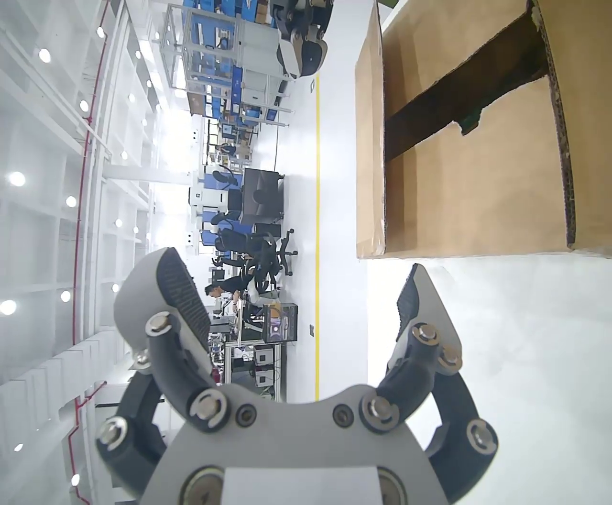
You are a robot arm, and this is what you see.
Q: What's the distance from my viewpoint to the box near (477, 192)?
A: 0.18m
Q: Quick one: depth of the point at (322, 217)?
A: 2.39m
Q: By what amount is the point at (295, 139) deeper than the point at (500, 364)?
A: 3.04m
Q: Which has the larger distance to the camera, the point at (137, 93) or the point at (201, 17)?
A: The point at (137, 93)
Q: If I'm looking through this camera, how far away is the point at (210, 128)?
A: 6.74m
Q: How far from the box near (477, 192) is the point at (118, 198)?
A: 9.09m
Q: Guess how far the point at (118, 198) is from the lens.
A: 6.95m
